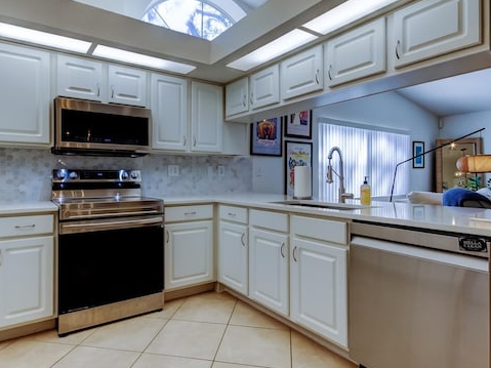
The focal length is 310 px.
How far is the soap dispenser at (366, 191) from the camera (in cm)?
213.9
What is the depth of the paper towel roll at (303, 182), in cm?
258.6
